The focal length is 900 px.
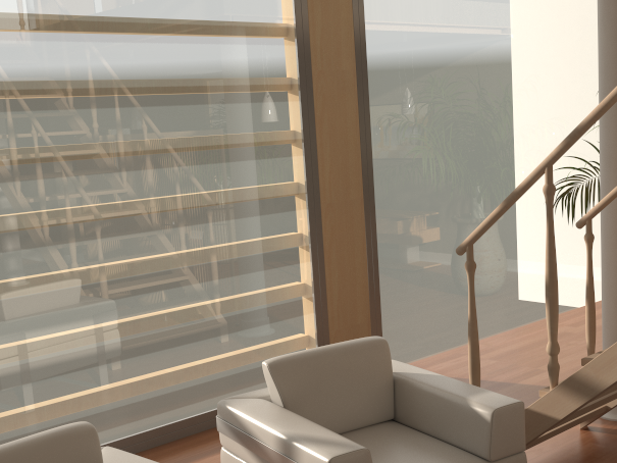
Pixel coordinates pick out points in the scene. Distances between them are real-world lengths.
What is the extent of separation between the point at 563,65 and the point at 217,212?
347 centimetres

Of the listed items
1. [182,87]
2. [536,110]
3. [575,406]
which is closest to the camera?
[575,406]

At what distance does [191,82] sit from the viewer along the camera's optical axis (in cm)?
491

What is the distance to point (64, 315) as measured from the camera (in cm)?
452

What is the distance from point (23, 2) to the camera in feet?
14.2

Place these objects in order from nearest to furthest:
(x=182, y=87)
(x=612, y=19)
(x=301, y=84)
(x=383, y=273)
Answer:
(x=612, y=19)
(x=182, y=87)
(x=301, y=84)
(x=383, y=273)

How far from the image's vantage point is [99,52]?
4573 millimetres

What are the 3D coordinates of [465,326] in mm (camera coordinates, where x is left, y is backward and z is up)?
(-1143, -6501, -694)

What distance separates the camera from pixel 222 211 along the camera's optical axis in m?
5.08

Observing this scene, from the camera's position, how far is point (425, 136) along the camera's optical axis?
6126 mm

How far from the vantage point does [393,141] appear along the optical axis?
19.4 ft

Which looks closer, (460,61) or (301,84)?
(301,84)

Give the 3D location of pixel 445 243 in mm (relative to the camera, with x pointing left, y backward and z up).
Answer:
(-961, -6310, -82)

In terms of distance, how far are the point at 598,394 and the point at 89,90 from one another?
2.79 metres

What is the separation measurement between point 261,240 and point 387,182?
1082 mm

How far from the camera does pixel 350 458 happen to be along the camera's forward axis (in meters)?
2.99

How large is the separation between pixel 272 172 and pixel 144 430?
5.28 feet

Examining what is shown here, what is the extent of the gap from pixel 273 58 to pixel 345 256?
1.29 m

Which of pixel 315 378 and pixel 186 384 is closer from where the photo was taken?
pixel 315 378

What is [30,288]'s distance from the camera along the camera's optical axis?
4402mm

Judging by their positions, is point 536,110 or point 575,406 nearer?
point 575,406

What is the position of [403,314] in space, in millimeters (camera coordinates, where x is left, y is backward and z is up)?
(-642, -6073, -562)

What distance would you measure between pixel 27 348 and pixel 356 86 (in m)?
2.53
